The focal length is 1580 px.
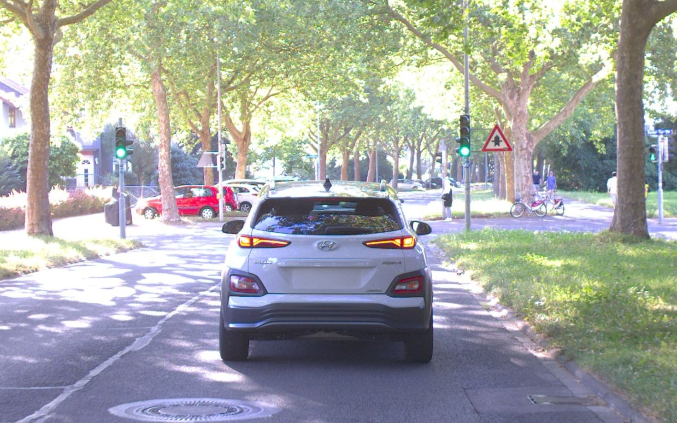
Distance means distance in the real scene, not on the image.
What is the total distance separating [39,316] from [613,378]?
8590 millimetres

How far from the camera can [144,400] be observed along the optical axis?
1131 cm

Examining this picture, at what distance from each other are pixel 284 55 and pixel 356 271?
57.9 meters

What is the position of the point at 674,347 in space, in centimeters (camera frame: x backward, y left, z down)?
(-1296, -276, 111)

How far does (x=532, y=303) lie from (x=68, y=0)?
87.1 ft

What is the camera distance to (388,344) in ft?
43.6

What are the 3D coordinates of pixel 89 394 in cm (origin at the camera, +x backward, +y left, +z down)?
(-1174, 185, 135)

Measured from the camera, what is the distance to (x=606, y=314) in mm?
15992

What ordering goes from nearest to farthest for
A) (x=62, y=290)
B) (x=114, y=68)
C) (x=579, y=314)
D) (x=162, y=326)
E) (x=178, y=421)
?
(x=178, y=421) → (x=579, y=314) → (x=162, y=326) → (x=62, y=290) → (x=114, y=68)

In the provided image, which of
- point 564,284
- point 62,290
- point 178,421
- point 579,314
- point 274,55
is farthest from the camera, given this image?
point 274,55

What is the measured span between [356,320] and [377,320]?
0.58 ft

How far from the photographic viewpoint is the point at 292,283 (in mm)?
12815

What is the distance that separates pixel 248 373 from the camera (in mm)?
12797

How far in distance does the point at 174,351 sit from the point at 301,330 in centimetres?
217

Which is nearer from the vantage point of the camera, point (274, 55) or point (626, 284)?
point (626, 284)

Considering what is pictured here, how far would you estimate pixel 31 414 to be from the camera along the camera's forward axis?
10.7 m

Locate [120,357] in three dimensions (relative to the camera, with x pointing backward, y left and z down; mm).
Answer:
(-14123, 1948, 1299)

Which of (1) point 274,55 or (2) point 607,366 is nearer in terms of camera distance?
(2) point 607,366

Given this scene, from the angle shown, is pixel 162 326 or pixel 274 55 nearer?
pixel 162 326

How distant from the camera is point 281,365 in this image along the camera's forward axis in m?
13.4

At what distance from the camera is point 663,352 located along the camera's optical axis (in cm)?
1296

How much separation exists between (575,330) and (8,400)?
6.06 m

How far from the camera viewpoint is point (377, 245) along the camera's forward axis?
1285cm
